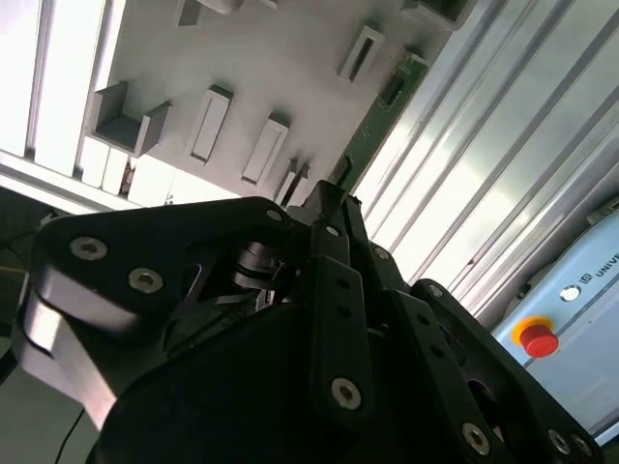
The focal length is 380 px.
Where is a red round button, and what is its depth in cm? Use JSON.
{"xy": [538, 340], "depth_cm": 33.3}
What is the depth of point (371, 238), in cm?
35.5
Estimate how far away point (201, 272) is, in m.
0.10
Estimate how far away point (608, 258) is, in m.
0.31
